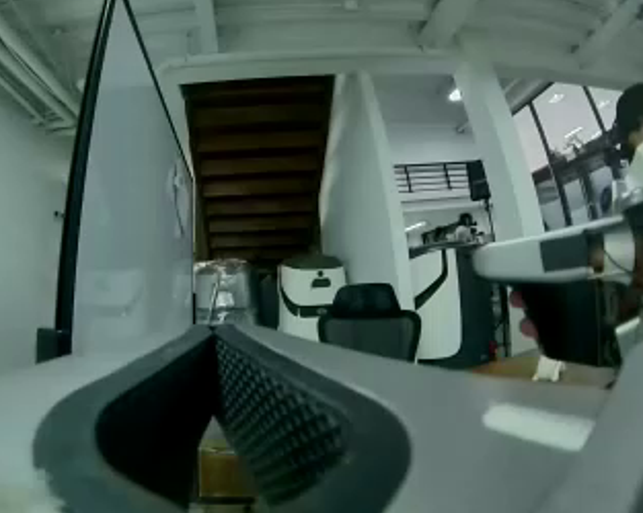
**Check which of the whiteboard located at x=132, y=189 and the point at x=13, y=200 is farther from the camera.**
point at x=13, y=200

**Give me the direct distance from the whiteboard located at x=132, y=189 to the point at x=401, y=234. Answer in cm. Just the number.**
189.7

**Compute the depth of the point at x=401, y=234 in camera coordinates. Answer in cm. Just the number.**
217.2

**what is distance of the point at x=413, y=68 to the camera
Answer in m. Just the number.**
2.123

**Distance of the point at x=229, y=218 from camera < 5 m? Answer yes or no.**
yes

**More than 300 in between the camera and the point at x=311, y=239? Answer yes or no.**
no

